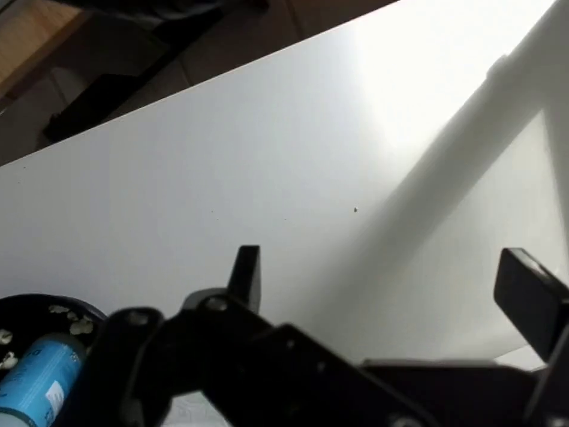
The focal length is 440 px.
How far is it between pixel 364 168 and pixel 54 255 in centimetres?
35.1

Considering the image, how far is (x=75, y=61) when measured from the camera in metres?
1.162

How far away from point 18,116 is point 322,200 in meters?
1.050

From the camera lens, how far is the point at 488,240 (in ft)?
1.689

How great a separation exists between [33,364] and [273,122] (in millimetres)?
344

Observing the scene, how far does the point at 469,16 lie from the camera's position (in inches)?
17.87

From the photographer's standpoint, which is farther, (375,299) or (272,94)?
(375,299)

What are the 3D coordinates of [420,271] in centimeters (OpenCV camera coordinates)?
(16.1, 6.9, 51.8)

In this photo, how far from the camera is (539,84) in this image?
1.555ft

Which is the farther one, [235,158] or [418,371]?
[235,158]

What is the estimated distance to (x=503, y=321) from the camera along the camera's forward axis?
21.41 inches

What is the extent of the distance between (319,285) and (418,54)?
0.904 ft

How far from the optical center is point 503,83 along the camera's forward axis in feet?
1.548

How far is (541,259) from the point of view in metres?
0.527

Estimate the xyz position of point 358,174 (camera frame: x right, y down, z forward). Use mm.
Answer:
(82, -43, 486)

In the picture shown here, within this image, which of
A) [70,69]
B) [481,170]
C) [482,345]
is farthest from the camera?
[70,69]

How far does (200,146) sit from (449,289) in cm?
33.7

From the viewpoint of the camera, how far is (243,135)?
0.466 meters

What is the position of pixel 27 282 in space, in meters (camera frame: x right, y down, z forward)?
(-0.282, 0.076, 0.490)

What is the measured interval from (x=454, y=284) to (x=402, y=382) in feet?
1.563

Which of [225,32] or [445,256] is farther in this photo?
[225,32]

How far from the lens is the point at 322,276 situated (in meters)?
0.511

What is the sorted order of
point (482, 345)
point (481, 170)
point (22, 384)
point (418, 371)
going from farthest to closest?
1. point (482, 345)
2. point (481, 170)
3. point (22, 384)
4. point (418, 371)
